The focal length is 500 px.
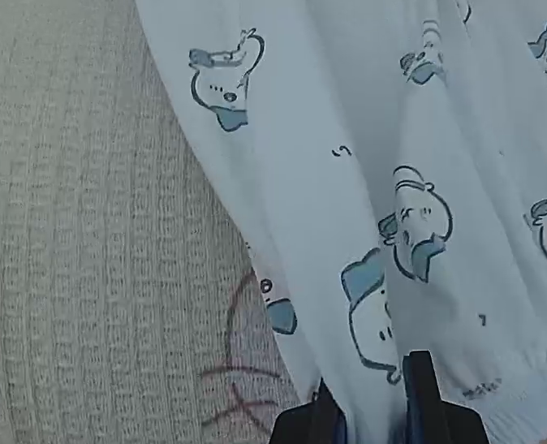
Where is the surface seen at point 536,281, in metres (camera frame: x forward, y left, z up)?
(0.162, -0.093, -0.021)

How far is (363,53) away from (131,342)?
13.5cm

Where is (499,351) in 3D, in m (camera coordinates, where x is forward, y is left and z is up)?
(0.149, -0.073, -0.043)

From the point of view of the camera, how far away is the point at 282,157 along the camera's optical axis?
0.138m

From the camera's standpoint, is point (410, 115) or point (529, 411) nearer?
point (529, 411)

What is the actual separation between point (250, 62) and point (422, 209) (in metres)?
0.074

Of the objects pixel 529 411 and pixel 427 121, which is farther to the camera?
pixel 427 121

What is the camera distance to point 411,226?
16.0cm

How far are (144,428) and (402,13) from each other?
188 millimetres

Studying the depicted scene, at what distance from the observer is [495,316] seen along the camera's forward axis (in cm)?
15.3

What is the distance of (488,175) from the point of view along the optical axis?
17.7cm

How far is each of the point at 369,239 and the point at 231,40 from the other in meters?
0.083

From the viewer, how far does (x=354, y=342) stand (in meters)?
0.111

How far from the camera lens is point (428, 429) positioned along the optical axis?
3.22 inches

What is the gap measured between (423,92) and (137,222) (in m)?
0.117

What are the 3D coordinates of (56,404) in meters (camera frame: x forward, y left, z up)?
(0.159, 0.080, -0.062)

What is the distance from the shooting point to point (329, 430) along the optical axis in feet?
0.294

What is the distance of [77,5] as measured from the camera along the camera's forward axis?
197mm

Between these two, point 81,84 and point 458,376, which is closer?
point 458,376

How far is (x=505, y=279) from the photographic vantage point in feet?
0.517

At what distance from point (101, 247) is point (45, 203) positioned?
0.092ft
